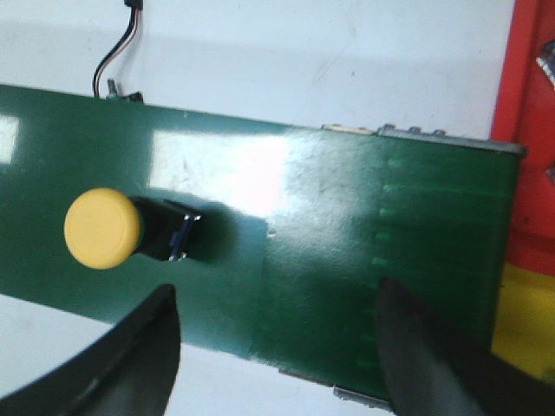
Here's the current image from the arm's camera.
<question>Give me the range from the camera to the spot at pixel (460, 99).</question>
<answer>302mm</answer>
<question>What's the distance from my viewpoint to the spot at pixel (401, 234)?</question>
<answer>239mm</answer>
<question>Range to the spot at pixel (406, 342)?</question>
<answer>92mm</answer>
<question>how far between the spot at pixel (401, 234) and the spot at pixel (406, 342)</question>
<answer>154mm</answer>
<question>depth check: the spot at pixel (406, 41) beyond the spot at pixel (409, 158)?</question>
<answer>yes</answer>
<question>Give the 3D distance separating the spot at pixel (409, 158) and the spot at pixel (153, 273).</question>
<answer>170mm</answer>
<question>Is distance camera to the spot at pixel (153, 273) smaller than 600mm?</question>
<answer>yes</answer>
